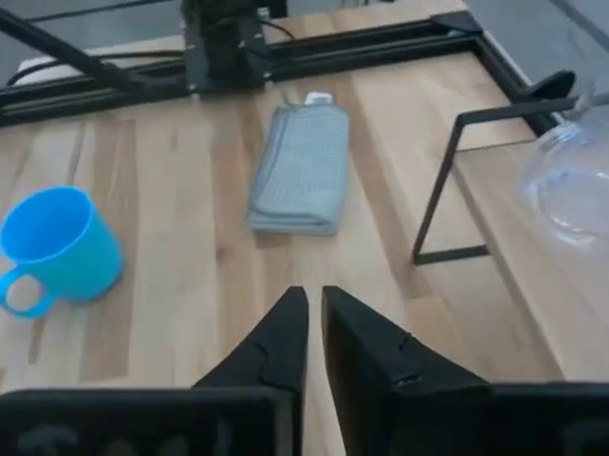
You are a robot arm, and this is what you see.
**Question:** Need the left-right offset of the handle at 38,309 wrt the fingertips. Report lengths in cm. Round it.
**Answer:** left 24

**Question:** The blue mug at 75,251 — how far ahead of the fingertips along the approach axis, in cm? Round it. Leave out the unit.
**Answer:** 24

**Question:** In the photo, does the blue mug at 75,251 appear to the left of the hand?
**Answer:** Yes.

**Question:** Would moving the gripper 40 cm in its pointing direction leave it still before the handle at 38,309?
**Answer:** No.

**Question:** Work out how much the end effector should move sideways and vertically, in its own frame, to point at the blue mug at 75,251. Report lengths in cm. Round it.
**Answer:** left 18 / down 9

